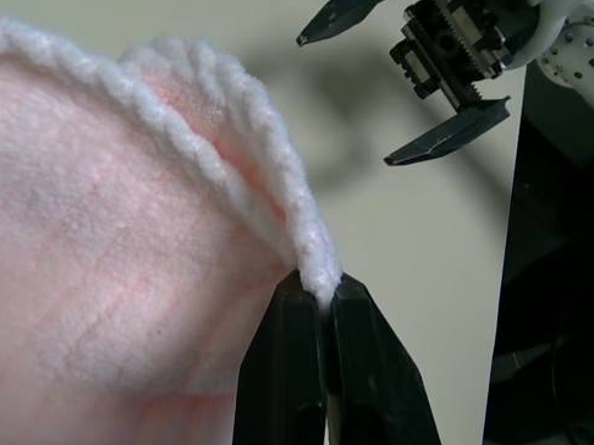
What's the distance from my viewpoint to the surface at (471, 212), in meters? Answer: 0.391m
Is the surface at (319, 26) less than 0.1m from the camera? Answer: no
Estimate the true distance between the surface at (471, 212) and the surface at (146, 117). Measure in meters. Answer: 0.287m
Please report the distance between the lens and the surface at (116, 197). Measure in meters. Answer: 0.185m
